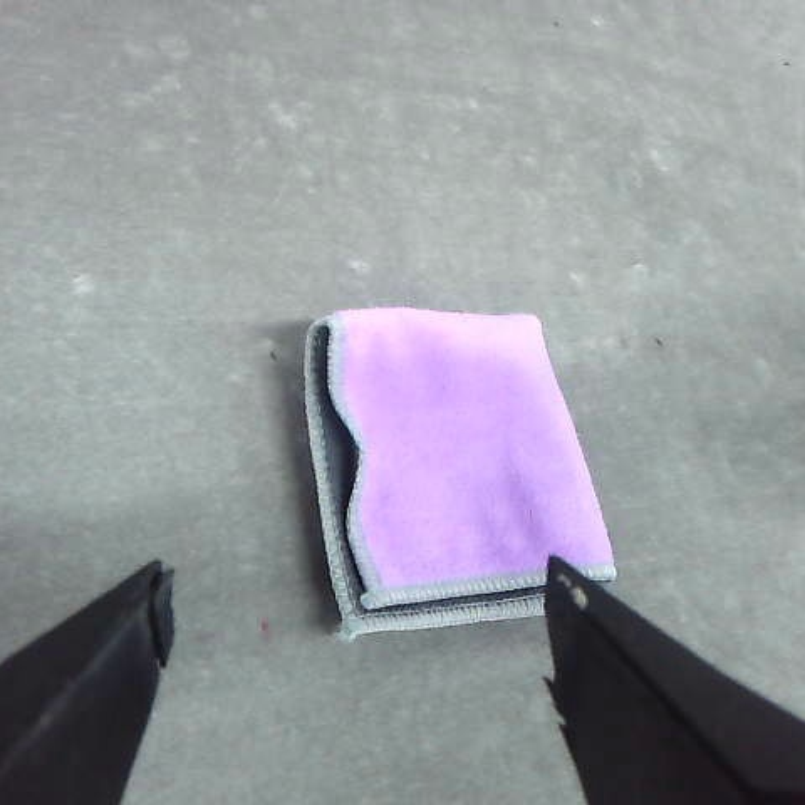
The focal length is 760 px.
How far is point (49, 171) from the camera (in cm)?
32.7
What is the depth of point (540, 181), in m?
0.44
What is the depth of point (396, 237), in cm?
38.3
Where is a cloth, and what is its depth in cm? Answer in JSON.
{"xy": [453, 473], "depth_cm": 32.1}
